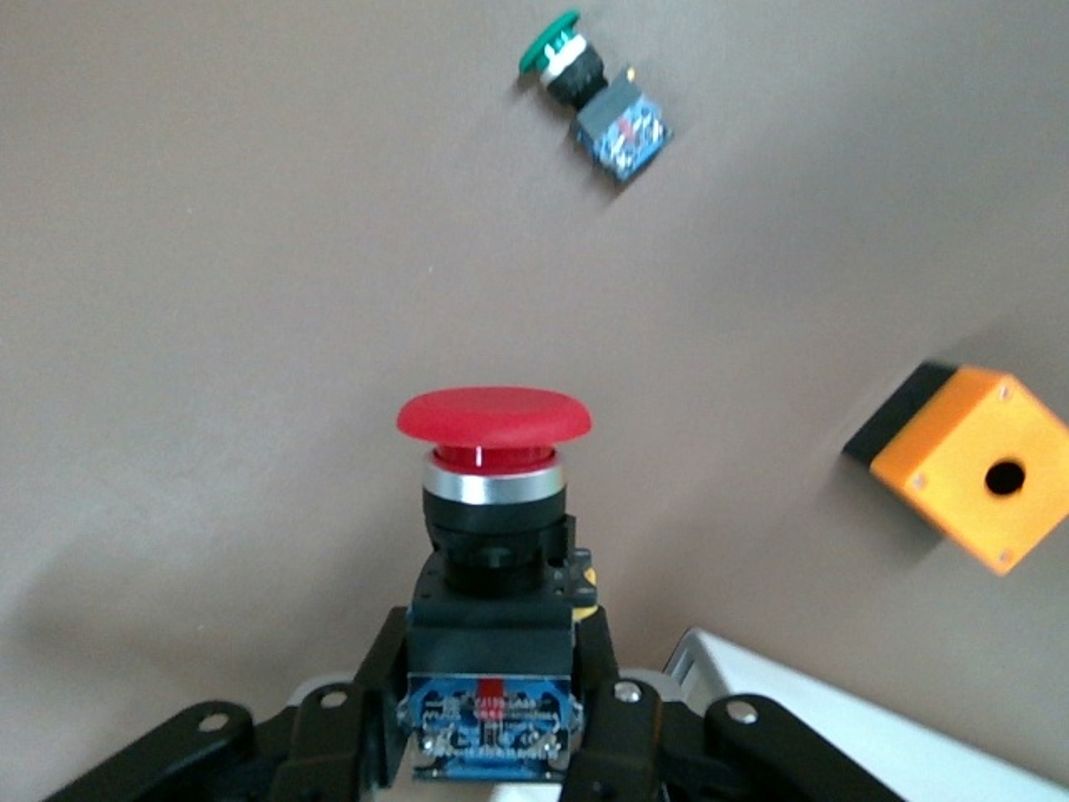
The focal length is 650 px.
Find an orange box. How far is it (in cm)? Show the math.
Location: (977, 470)
Opposite edges: (924, 519), (1030, 392)
Size in the image = sqrt((1030 - 924)**2 + (519 - 392)**2) = 165 px
Real size ~ 7.9 cm
Depth = focal length * real size / size in the image = 650 * 7.9 / 165 = 31.1 cm
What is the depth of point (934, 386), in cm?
35.0
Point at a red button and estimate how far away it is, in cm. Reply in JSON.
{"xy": [488, 485], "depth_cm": 12.8}
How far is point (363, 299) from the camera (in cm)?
35.4
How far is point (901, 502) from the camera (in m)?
0.39
